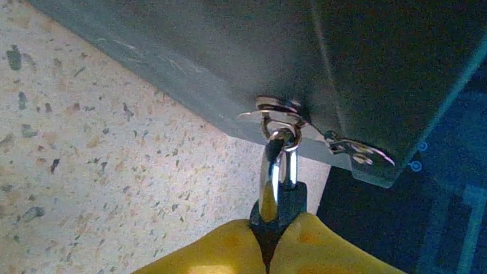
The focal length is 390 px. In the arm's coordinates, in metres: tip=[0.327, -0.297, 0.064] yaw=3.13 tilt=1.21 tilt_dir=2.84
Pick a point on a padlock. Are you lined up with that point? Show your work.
Padlock: pixel (277, 205)
Spot straight below the gripper: (95, 176)
Gap right in the image ≈ 0.007 m
Gap up in the image ≈ 0.005 m, ignoring height (the point only appears below the landing spot because of the viewpoint)
Image right, in the arm's axes = (cos(yaw), sin(yaw)) = (cos(3.13), sin(3.13)) = (-1.000, 0.012)
Image up, in the arm's axes = (-sin(yaw), cos(yaw)) = (-0.012, -1.000)
Move = gap right * image right + gap up * image up = 0.007 * (-1.000, 0.012) + 0.005 * (-0.012, -1.000) = (-0.007, -0.005) m
Goal = tip + move = (0.327, -0.297) + (-0.007, -0.005) = (0.320, -0.302) m
Distance to move = sqrt((-0.007)^2 + (-0.005)^2) = 0.009 m
Lined up (within 0.02 m)? 0.009 < 0.02, so yes
